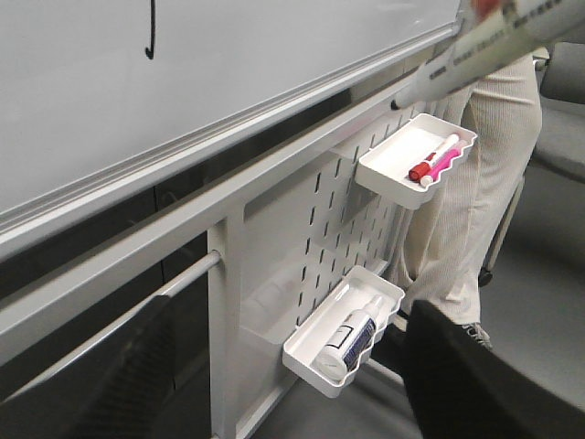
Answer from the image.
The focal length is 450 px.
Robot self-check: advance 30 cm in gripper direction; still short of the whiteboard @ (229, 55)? no
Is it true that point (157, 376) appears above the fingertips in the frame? no
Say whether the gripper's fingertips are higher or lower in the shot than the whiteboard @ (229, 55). lower
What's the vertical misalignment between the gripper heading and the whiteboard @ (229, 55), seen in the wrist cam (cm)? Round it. 6 cm up
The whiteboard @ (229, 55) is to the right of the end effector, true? no
